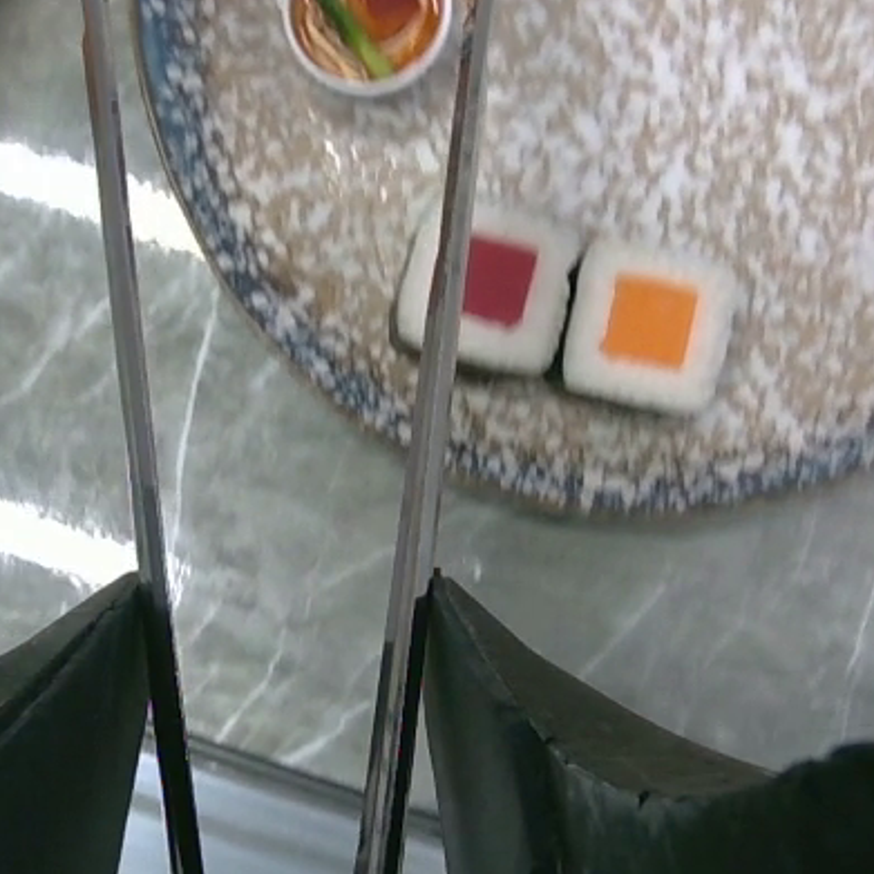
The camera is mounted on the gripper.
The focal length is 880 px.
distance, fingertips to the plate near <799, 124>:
20.3 cm
